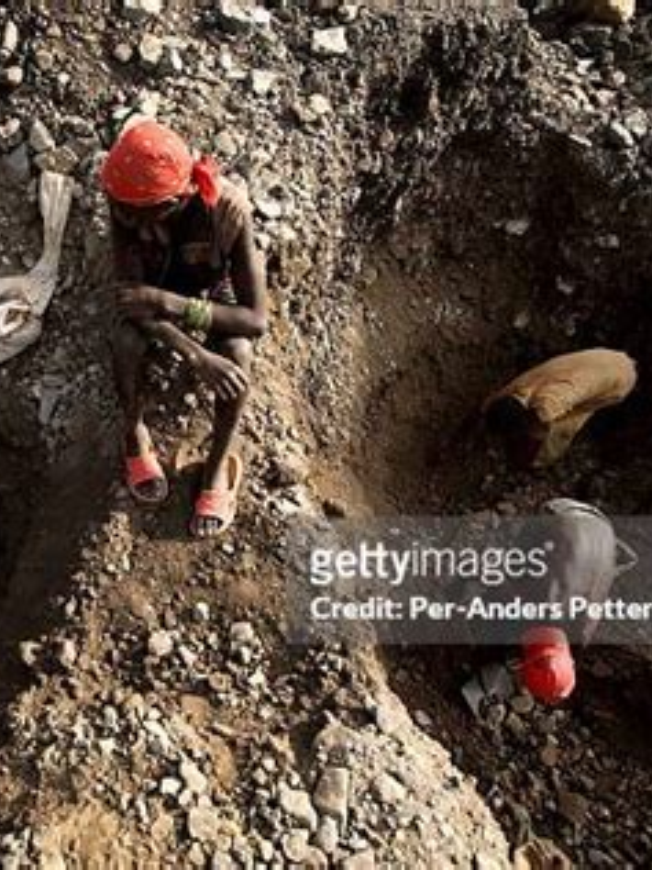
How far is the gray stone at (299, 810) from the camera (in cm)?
295.7
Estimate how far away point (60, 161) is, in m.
3.809
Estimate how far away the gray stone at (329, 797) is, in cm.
296.7
